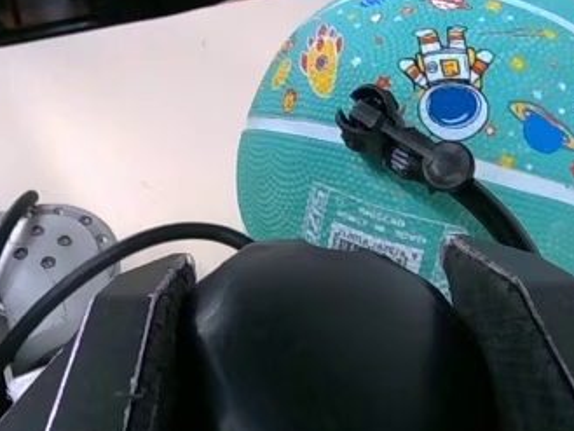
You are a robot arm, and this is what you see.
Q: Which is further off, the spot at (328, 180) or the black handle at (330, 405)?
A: The spot at (328, 180)
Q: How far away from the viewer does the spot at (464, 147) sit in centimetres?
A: Roughly 21.1 cm
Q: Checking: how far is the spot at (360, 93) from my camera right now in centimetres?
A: Roughly 21.8 cm
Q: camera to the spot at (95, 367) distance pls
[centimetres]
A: Roughly 6.4 cm
